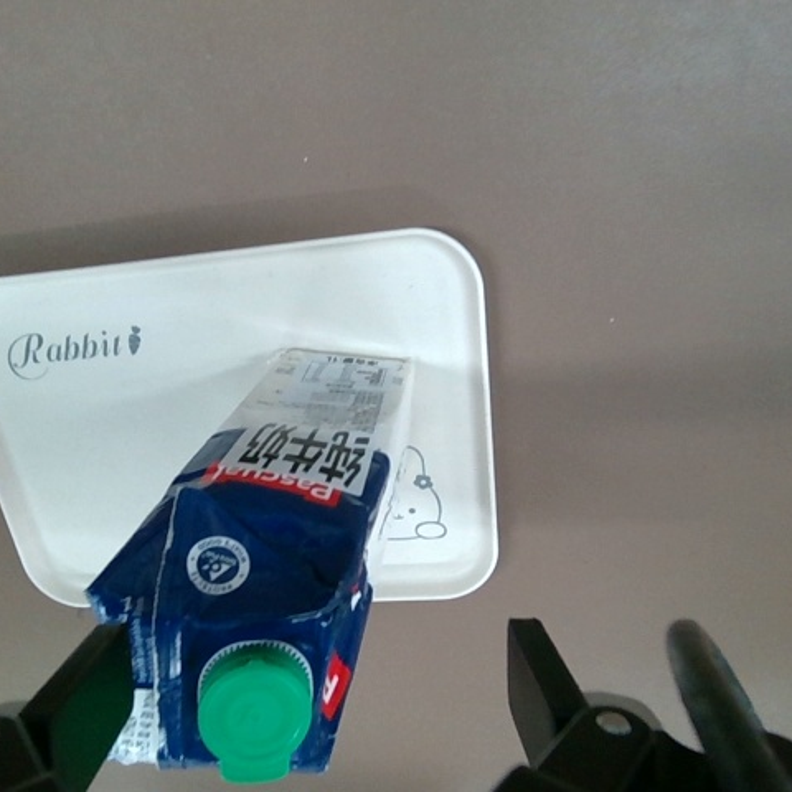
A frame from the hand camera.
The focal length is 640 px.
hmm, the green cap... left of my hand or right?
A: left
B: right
A
